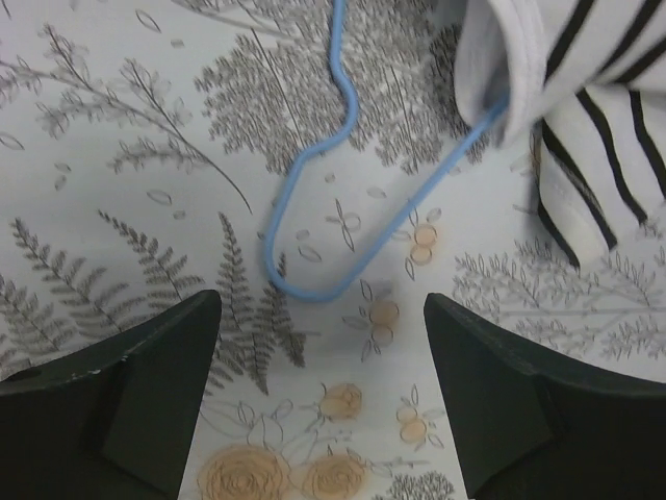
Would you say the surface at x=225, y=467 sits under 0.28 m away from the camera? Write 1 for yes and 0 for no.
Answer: 1
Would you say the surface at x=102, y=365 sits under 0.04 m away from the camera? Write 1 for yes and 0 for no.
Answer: 0
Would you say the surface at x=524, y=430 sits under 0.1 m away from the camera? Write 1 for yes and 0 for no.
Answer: 1
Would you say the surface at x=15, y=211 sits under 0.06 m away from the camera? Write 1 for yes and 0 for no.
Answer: 0
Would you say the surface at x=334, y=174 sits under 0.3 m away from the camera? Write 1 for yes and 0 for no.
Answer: 1
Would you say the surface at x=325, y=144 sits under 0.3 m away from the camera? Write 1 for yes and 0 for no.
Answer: 1
